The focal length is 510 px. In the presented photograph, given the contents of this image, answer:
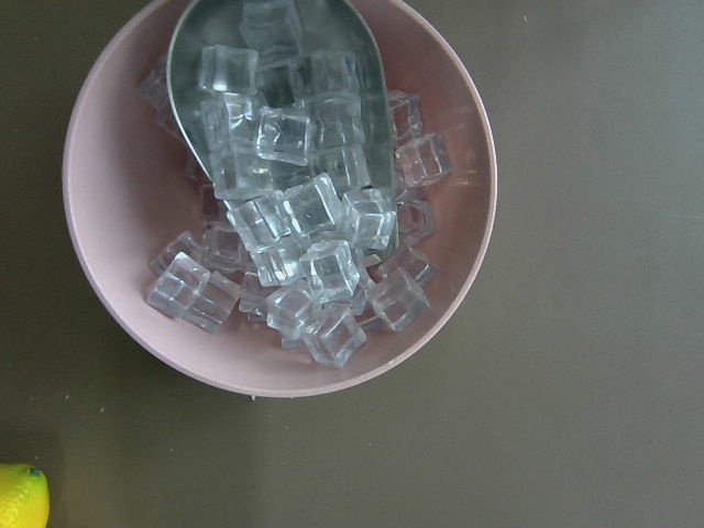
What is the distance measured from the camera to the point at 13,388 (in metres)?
0.330

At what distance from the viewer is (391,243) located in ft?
0.827

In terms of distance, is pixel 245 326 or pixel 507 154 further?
pixel 507 154

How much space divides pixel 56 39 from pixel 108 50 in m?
0.130

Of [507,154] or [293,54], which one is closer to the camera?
[293,54]

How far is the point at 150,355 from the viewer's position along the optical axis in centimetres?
33.3

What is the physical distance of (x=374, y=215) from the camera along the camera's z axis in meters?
0.241

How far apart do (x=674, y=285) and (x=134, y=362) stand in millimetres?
366

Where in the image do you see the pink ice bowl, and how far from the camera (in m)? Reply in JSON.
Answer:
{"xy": [103, 209], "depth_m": 0.251}

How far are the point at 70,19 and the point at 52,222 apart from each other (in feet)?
0.423

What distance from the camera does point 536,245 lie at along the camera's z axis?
34.0 centimetres

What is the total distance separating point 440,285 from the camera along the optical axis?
264mm

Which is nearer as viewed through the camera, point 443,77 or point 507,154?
point 443,77

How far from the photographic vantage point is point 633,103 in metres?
0.338

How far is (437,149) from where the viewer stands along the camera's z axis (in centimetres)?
27.8

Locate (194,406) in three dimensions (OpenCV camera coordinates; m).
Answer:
(-0.105, 0.095, 0.336)

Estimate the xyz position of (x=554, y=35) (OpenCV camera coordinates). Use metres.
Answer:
(0.132, -0.149, 0.333)

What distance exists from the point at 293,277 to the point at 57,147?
0.191 meters
